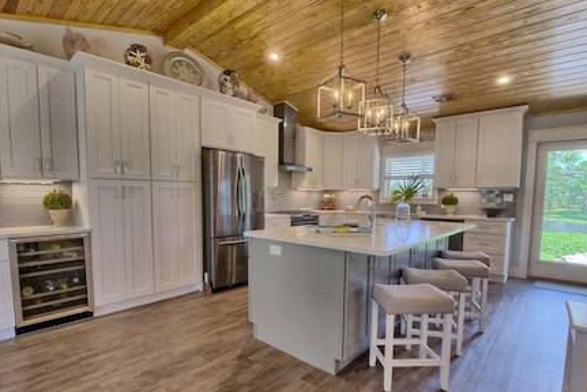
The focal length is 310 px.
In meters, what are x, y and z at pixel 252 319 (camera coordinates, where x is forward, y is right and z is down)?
(2.57, -0.37, 1.09)

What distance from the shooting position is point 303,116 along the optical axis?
20.1ft

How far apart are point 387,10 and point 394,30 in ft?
1.10

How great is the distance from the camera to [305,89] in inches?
201

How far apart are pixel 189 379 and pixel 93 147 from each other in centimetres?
235

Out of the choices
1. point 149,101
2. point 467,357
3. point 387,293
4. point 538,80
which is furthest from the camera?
point 538,80

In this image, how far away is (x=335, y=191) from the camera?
6.98 meters

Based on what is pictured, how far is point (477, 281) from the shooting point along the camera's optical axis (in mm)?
3468

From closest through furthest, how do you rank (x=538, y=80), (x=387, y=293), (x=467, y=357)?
1. (x=387, y=293)
2. (x=467, y=357)
3. (x=538, y=80)

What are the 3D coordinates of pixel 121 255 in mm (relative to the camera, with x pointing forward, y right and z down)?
(3083, -1820, 639)

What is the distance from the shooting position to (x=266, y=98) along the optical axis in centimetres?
557

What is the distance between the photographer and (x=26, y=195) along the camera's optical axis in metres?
2.98

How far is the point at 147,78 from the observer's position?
3365 mm

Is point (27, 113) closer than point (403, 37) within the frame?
Yes

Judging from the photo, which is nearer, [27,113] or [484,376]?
[484,376]

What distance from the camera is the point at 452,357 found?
2.37m

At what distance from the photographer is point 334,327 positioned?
2057mm

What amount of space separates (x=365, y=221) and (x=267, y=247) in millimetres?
1486

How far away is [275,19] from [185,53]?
4.64 ft

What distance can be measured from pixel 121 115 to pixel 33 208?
133 cm

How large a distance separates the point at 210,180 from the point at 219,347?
2.06m

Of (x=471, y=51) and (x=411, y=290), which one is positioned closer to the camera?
(x=411, y=290)

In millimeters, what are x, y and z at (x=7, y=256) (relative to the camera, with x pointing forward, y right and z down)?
(2432, -2439, 524)
